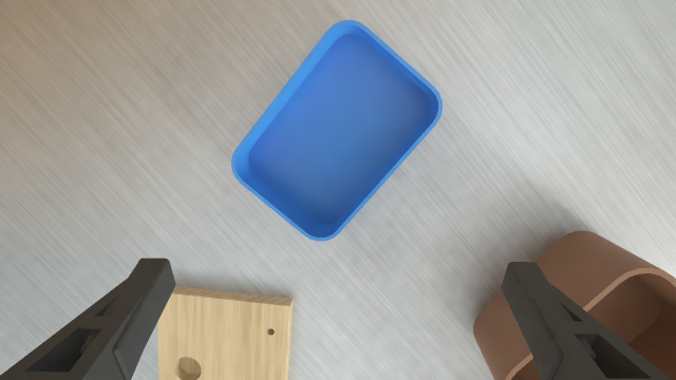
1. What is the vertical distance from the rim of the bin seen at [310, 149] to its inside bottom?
around 2 cm
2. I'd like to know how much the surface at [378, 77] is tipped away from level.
around 0°
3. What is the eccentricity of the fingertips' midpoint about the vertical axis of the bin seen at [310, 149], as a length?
around 3 cm
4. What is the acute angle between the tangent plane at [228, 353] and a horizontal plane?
around 0°
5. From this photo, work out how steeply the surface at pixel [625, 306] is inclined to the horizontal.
around 0°
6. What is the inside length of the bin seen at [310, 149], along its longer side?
around 9 cm
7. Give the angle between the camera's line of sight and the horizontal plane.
around 78°
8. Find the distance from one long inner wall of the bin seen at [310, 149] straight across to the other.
around 6 cm
